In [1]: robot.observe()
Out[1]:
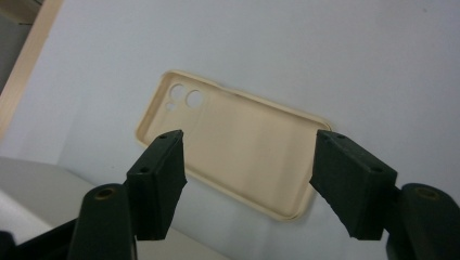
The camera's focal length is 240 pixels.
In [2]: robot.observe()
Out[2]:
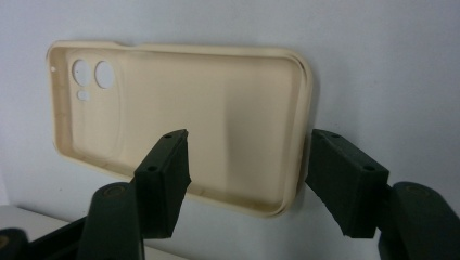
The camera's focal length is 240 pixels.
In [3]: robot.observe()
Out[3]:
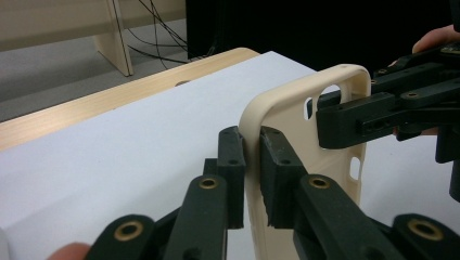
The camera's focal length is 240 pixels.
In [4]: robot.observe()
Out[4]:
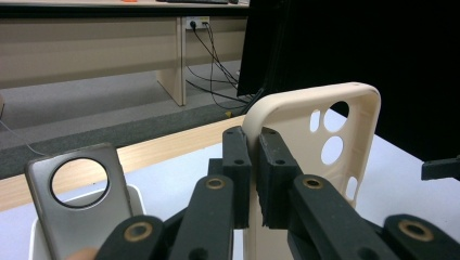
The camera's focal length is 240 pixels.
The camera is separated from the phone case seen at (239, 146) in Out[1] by 19.9 cm.
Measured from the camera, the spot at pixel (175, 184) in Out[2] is 7.4 cm away.
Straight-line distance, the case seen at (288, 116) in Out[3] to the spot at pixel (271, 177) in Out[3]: 4.9 cm.
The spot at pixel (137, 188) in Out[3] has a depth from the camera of 27.3 cm.
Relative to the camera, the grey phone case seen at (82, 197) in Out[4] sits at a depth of 24.7 cm.
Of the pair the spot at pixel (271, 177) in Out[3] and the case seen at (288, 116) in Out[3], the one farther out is the case seen at (288, 116) in Out[3].
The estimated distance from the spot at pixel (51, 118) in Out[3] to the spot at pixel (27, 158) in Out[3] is 11.5 cm.
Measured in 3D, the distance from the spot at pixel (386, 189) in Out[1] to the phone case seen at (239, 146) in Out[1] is 13.9 cm.
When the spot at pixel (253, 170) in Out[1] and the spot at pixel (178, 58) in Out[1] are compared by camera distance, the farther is the spot at pixel (178, 58) in Out[1].
